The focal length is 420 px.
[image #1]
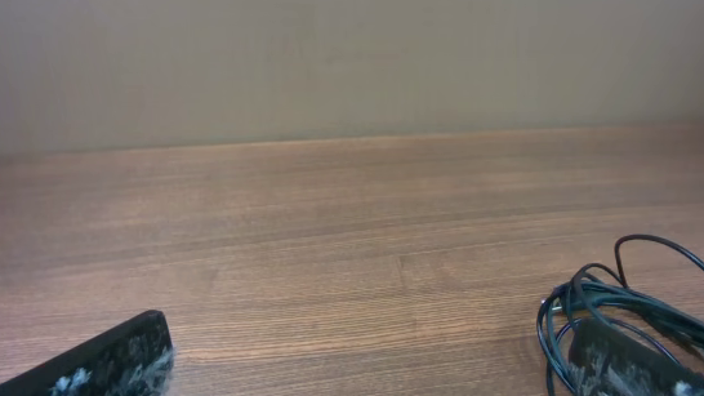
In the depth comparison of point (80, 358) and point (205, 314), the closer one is point (80, 358).
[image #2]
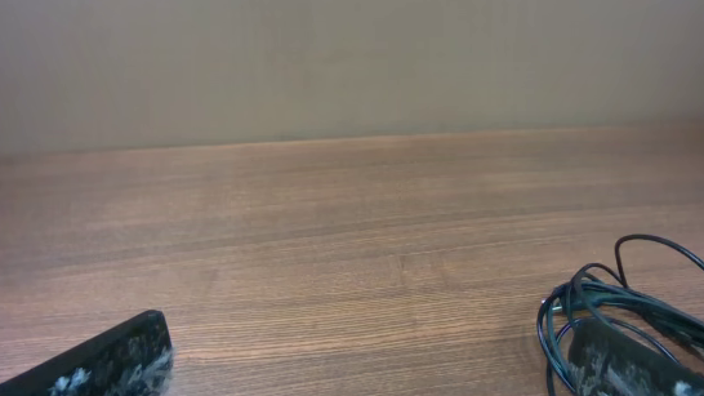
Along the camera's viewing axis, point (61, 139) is six hundred five millimetres out.
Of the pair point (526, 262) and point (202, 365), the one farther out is point (526, 262).
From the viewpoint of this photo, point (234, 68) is five hundred seventy-two millimetres away.
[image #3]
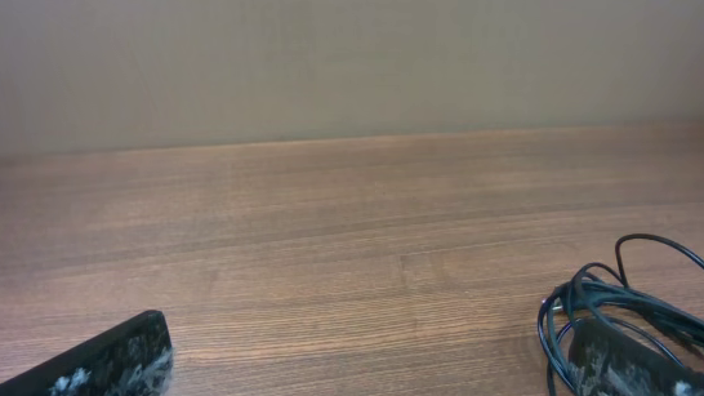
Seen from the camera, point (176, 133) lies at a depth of six hundred fourteen millimetres.
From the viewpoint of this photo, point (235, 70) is five hundred seventy-two millimetres away.
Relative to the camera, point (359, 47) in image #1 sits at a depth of five hundred sixty-eight millimetres.
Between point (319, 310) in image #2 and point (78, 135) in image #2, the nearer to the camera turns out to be point (319, 310) in image #2.
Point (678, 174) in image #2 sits five hundred millimetres from the camera.
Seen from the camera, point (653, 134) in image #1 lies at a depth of six hundred seven millimetres.
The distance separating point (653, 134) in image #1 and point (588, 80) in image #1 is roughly one hundred twenty-nine millimetres.
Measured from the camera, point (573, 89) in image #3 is six hundred nineteen millimetres away.
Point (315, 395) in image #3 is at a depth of two hundred seventy-three millimetres.
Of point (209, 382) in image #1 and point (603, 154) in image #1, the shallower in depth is point (209, 382) in image #1.
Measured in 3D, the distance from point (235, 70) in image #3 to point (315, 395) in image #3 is four hundred forty-five millimetres.
